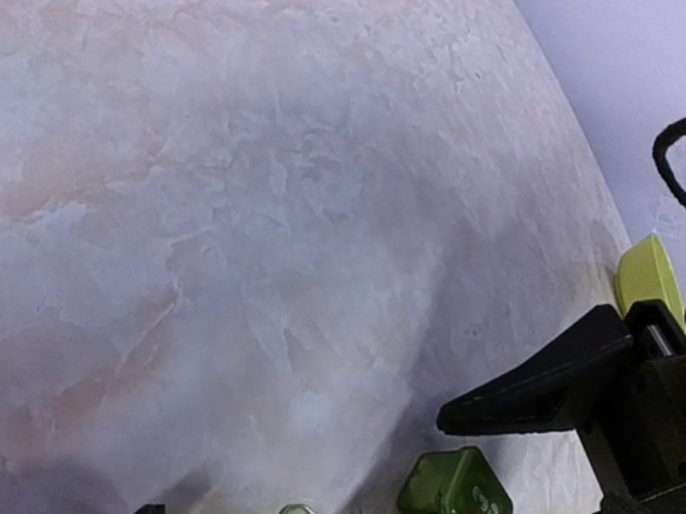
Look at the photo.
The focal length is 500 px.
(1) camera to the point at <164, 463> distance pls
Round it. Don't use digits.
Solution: Eleven centimetres.
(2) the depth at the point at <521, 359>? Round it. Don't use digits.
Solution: Twenty-five centimetres.
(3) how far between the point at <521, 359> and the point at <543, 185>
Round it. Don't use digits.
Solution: Seventeen centimetres.
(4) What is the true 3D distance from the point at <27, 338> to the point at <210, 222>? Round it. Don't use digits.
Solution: Six centimetres.
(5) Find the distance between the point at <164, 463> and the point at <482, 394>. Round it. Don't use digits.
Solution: Eleven centimetres.
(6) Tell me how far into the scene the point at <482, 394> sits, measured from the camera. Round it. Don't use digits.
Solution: Seventeen centimetres.
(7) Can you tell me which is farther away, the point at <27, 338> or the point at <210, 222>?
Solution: The point at <210, 222>.
